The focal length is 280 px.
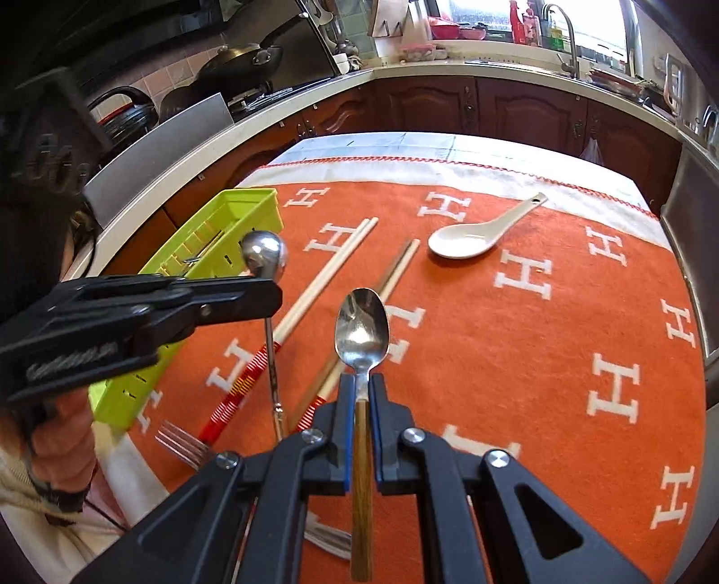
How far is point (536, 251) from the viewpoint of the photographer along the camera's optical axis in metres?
0.20

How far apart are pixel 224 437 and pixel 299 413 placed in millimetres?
62

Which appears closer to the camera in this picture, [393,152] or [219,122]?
[393,152]

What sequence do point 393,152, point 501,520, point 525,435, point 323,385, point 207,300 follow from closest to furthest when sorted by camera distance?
point 501,520
point 207,300
point 525,435
point 323,385
point 393,152

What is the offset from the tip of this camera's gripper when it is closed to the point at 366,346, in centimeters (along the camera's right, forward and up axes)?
(0.2, 1.0, 1.8)

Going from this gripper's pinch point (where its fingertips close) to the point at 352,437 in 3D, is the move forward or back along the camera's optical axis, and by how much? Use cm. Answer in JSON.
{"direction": "back", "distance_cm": 4.8}

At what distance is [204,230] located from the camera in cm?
30.6

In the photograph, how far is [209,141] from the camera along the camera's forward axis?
1.320ft

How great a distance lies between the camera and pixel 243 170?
1.596 ft

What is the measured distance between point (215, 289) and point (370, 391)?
8.0 cm

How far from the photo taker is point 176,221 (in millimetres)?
398

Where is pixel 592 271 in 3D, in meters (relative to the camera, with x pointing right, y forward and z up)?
(0.197, 0.170, 0.032)

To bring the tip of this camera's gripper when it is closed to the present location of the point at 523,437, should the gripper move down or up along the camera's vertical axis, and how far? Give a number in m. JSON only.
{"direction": "down", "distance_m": 0.035}

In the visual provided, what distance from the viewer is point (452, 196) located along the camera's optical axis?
0.26 meters

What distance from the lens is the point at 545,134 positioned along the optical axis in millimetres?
583

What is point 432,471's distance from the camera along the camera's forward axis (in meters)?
0.06

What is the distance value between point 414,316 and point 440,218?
11.4cm

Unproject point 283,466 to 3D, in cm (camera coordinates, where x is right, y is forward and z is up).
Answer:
(-2.1, 6.5, -4.3)

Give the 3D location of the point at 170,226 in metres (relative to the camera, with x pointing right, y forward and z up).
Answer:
(-0.340, 0.392, 0.149)

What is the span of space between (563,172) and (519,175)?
89 mm

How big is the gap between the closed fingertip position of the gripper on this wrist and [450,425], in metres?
0.06

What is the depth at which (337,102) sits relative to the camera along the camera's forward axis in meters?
0.63

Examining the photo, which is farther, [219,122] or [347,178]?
[219,122]

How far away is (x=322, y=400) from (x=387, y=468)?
0.10 m

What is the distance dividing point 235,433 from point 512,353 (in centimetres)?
19.0

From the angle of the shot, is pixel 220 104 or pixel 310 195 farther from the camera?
pixel 220 104

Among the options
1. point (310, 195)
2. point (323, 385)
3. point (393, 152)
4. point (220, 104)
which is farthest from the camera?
point (220, 104)
